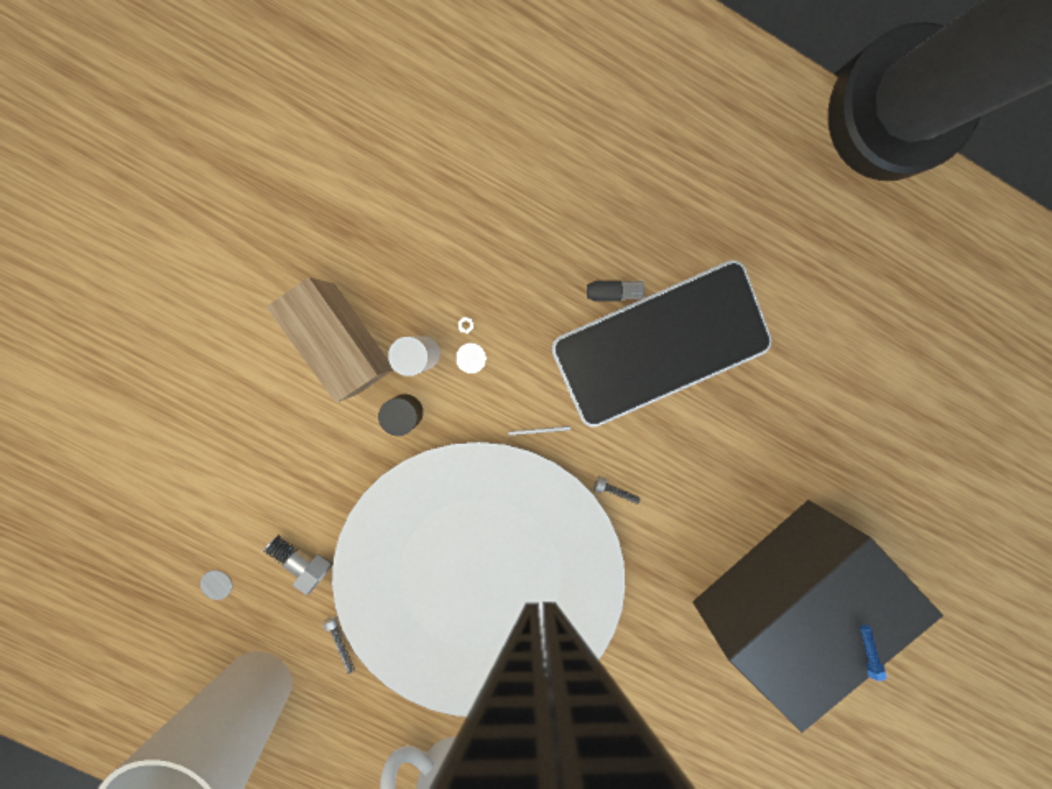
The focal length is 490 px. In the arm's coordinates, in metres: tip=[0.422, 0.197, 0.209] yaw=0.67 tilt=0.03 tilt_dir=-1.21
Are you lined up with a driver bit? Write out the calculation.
Driver bit: pixel (539, 431)
Going straight down, the gripper lands at: (528, 416)
Offset right in the image ≈ 0.008 m
Offset up in the image ≈ -0.010 m
Image right, in the arm's axes = (cos(yaw), sin(yaw)) = (cos(0.67), sin(0.67)) = (0.784, 0.621)
Image up, in the arm's axes = (-sin(yaw), cos(yaw)) = (-0.621, 0.784)
Move = offset right × image right + offset up × image up = 0.008 × (0.784, 0.621) + (-0.010) × (-0.621, 0.784) = (0.012, -0.003) m
Target = tip + move = (0.422, 0.197) + (0.012, -0.003) = (0.434, 0.194) m
Length of the move = √(0.012² + (-0.003)²) = 0.012 m
Lined up (within 0.02 m)? 0.012 < 0.02, so yes
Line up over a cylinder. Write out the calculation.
Cylinder: pixel (413, 355)
Going straight down, the gripper lands at: (528, 416)
Offset right in the image ≈ -0.072 m
Offset up in the image ≈ 0.047 m
Image right, in the arm's axes = (cos(yaw), sin(yaw)) = (cos(0.67), sin(0.67)) = (0.784, 0.621)
Image up, in the arm's axes = (-sin(yaw), cos(yaw)) = (-0.621, 0.784)
Move = offset right × image right + offset up × image up = -0.072 × (0.784, 0.621) + 0.047 × (-0.621, 0.784) = (-0.086, -0.008) m
Target = tip + move = (0.422, 0.197) + (-0.086, -0.008) = (0.336, 0.189) m
Length of the move = √((-0.086)² + (-0.008)²) = 0.086 m
Lined up before moving (within 0.02 m)? 0.086 ≥ 0.02, so no
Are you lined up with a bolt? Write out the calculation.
Bolt: pixel (613, 490)
Going straight down, the gripper lands at: (528, 416)
Offset right in the image ≈ 0.061 m
Offset up in the image ≈ -0.053 m
Image right, in the arm's axes = (cos(yaw), sin(yaw)) = (cos(0.67), sin(0.67)) = (0.784, 0.621)
Image up, in the arm's axes = (-sin(yaw), cos(yaw)) = (-0.621, 0.784)
Move = offset right × image right + offset up × image up = 0.061 × (0.784, 0.621) + (-0.053) × (-0.621, 0.784) = (0.081, -0.004) m
Target = tip + move = (0.422, 0.197) + (0.081, -0.004) = (0.503, 0.193) m
Length of the move = √(0.081² + (-0.004)²) = 0.081 m
Lined up (within 0.02 m)? 0.081 ≥ 0.02, so no
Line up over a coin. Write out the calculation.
Coin: pixel (470, 357)
Going straight down, the gripper lands at: (528, 416)
Offset right in the image ≈ -0.041 m
Offset up in the image ≈ 0.043 m
Image right, in the arm's axes = (cos(yaw), sin(yaw)) = (cos(0.67), sin(0.67)) = (0.784, 0.621)
Image up, in the arm's axes = (-sin(yaw), cos(yaw)) = (-0.621, 0.784)
Move = offset right × image right + offset up × image up = -0.041 × (0.784, 0.621) + 0.043 × (-0.621, 0.784) = (-0.059, 0.008) m
Target = tip + move = (0.422, 0.197) + (-0.059, 0.008) = (0.363, 0.205) m
Length of the move = √((-0.059)² + 0.008²) = 0.060 m
Lined up before moving (within 0.02 m)? 0.060 ≥ 0.02, so no
